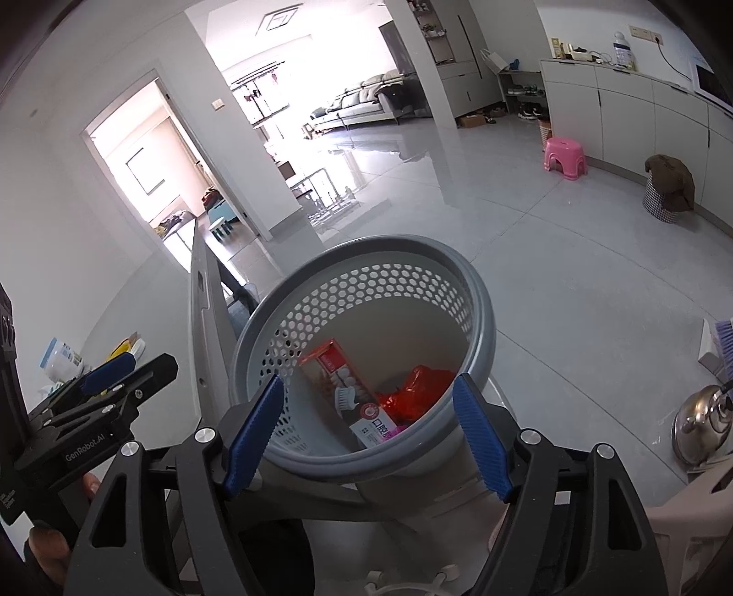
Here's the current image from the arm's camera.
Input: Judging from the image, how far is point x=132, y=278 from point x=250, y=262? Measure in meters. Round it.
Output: 1.4 m
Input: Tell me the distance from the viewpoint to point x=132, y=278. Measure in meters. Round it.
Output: 0.9 m
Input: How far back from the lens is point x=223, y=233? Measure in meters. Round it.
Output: 3.1 m
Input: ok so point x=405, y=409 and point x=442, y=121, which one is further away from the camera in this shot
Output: point x=442, y=121
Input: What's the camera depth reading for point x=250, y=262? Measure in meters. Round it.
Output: 2.2 m
